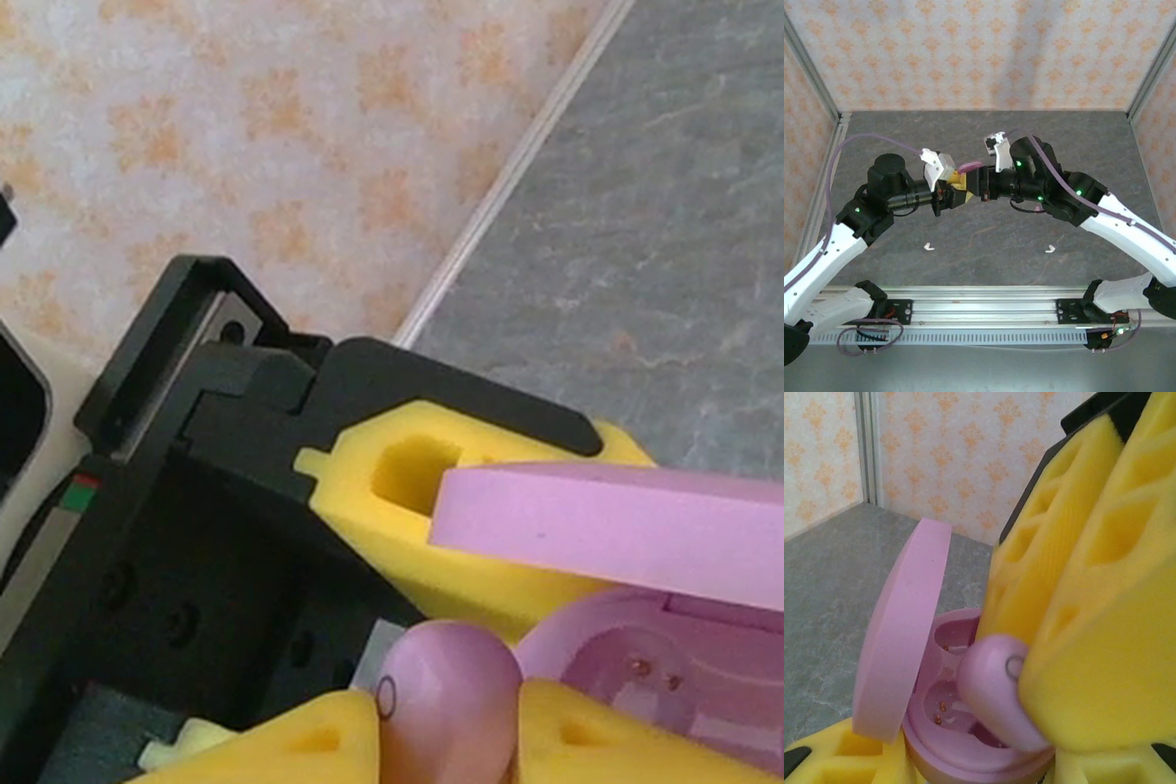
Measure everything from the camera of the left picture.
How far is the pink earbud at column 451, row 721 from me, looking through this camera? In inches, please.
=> 3.4
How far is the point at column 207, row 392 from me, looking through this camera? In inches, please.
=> 5.2
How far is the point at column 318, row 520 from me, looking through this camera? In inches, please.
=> 4.9
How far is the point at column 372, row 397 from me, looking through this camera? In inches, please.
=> 5.0
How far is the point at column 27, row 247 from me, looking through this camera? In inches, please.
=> 24.3
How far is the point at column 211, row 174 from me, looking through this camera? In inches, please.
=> 26.2
